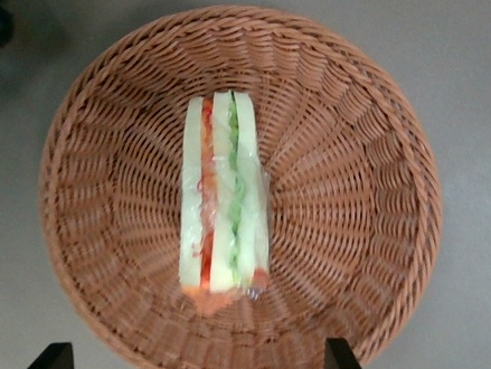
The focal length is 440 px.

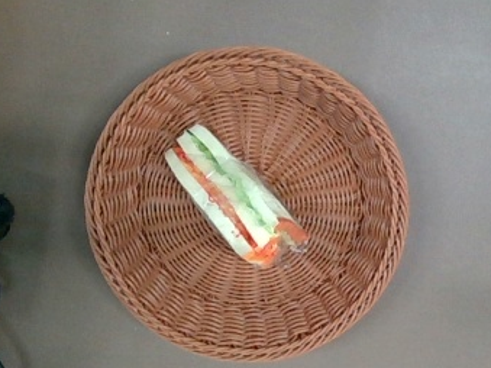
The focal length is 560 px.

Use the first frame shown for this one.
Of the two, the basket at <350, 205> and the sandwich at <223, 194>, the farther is the basket.
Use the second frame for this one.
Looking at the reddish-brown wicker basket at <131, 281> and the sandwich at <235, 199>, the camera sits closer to the sandwich.
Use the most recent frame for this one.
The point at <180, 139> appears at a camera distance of 52.1 centimeters.
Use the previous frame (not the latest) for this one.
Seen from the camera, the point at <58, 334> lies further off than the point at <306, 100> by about 8.9 centimeters.
